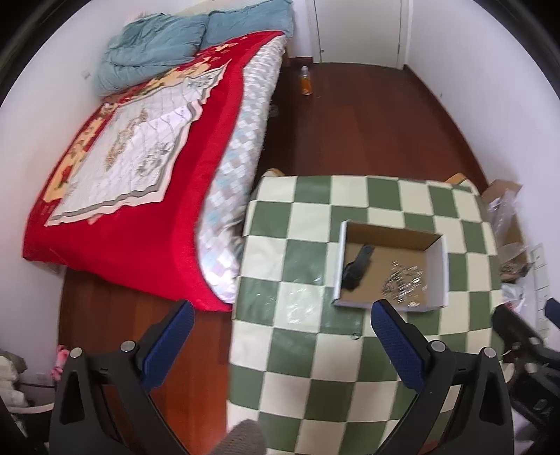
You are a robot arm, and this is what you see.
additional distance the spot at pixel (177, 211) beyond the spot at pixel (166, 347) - 32.5 cm
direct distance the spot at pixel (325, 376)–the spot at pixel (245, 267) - 24.0 cm
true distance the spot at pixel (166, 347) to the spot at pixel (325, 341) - 29.9 cm
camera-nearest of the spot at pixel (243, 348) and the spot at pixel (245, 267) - The spot at pixel (243, 348)
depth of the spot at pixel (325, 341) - 31.7 cm
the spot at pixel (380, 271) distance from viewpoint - 34.7 cm
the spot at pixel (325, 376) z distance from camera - 29.2 cm
